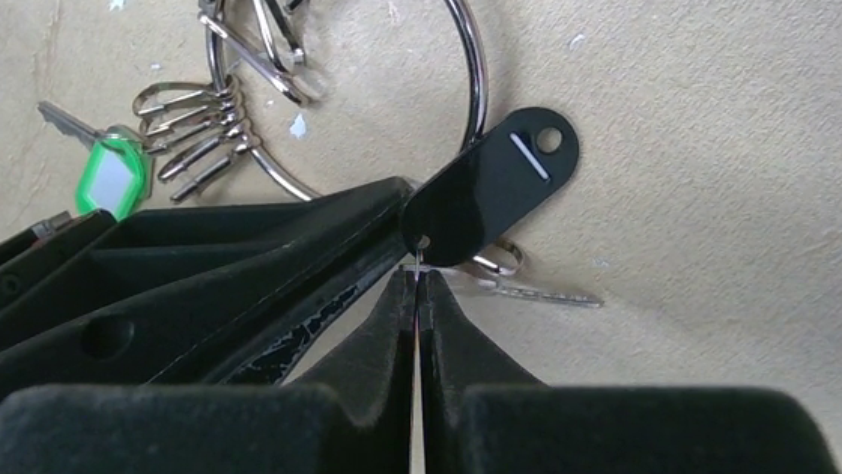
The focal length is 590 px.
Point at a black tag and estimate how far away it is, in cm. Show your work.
Pixel: (527, 157)
Edge pixels: (411, 252), (568, 124)
Span in the image = sqrt((568 - 411)^2 + (252 - 124)^2) = 203 px
Actual span: about 5.0 cm
Depth = focal length * actual span / span in the image = 590 * 5.0 / 203 = 14.5 cm
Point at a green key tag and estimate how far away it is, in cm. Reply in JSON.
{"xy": [116, 179], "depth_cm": 20.7}
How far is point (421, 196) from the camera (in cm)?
15.0
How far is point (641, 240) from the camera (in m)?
0.14
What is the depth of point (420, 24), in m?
0.15
